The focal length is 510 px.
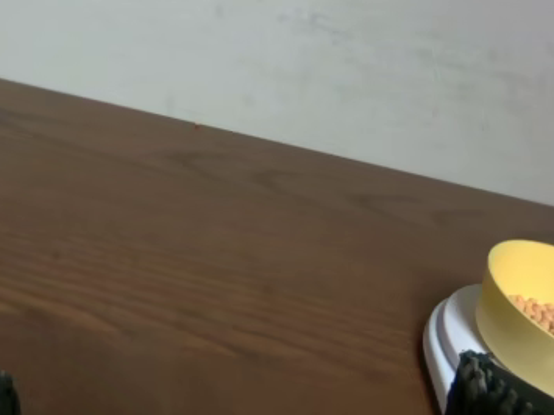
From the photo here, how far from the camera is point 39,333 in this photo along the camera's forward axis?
281 millimetres

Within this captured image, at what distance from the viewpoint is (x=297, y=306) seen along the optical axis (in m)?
0.369

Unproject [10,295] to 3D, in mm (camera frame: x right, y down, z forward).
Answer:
(-164, 54, 297)

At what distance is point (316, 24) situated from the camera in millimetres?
553

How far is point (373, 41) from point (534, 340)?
380mm

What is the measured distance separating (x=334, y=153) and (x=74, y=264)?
14.85 inches

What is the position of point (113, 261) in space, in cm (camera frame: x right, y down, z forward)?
(-11.7, 3.8, 35.1)

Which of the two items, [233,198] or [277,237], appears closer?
[277,237]

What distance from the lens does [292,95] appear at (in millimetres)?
592

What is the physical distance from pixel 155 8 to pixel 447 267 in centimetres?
39.7

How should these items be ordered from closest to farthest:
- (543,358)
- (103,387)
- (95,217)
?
(103,387) → (543,358) → (95,217)

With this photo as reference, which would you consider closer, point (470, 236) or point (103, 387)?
point (103, 387)

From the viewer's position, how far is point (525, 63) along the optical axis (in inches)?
23.19

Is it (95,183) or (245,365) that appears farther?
(95,183)

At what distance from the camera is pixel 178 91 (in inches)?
22.94

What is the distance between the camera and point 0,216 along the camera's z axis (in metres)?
0.356

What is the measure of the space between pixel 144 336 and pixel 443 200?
0.419 meters

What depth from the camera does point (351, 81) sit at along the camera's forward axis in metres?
0.589

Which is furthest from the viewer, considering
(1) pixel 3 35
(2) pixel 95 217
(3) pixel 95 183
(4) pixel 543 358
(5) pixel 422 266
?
(1) pixel 3 35

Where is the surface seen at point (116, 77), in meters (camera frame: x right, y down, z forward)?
(-0.185, -0.149, 0.570)

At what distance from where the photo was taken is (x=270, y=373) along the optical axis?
30.8 cm

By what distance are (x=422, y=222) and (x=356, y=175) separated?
0.320 feet

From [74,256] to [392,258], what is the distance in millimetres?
273
